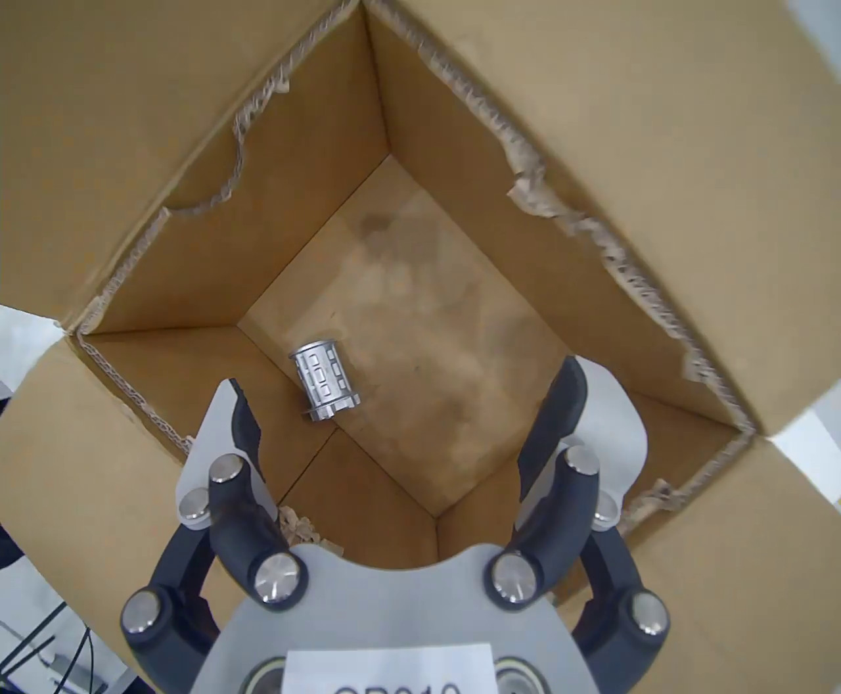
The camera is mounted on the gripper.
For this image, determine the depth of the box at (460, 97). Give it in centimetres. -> 14.4
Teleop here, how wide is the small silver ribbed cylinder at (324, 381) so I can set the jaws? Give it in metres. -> 0.039
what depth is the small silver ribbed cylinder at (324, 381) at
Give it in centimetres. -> 28.5
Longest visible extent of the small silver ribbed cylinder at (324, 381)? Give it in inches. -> 2.6
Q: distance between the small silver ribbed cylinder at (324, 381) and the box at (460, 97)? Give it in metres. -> 0.230
